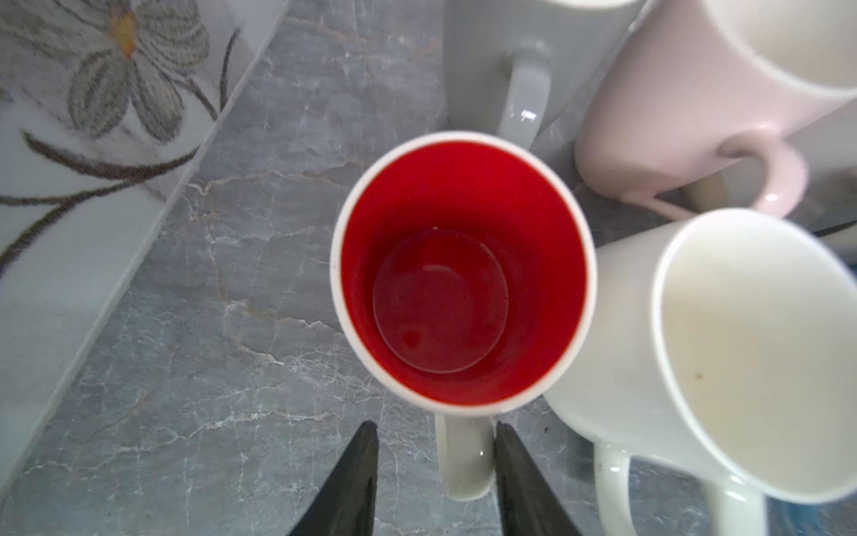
**To carry the mug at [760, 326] over to the handle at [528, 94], should the arm head toward the left side of the frame?**
yes

**Approaching the mug to sweep it apart from the handle: come at it from the left or right, in camera terms?**
left

